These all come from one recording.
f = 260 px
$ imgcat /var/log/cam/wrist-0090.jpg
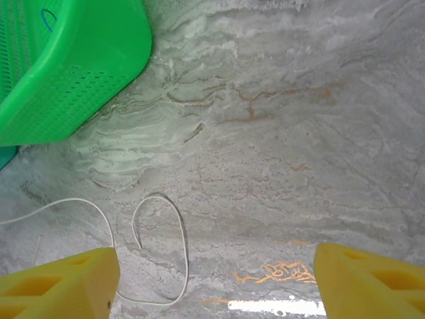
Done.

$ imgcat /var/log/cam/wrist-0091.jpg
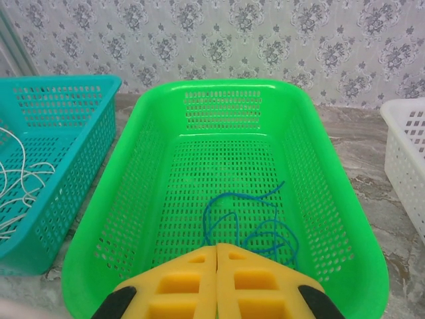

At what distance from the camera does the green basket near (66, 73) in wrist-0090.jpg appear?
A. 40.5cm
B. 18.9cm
B.
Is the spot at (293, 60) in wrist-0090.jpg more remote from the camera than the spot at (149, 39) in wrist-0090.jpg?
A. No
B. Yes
A.
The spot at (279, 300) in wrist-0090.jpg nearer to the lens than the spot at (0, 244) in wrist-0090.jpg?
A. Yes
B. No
A.
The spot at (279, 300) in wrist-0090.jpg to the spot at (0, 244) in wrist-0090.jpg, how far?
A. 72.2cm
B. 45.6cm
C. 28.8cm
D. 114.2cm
B.
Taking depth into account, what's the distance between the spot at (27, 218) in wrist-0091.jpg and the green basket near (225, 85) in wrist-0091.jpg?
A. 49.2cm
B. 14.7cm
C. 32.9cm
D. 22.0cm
C.
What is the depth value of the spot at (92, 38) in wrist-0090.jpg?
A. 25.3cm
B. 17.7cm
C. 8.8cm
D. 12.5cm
B.
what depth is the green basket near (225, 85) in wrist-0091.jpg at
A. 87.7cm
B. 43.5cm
B.
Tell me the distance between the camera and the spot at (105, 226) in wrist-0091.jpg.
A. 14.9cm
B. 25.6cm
B.
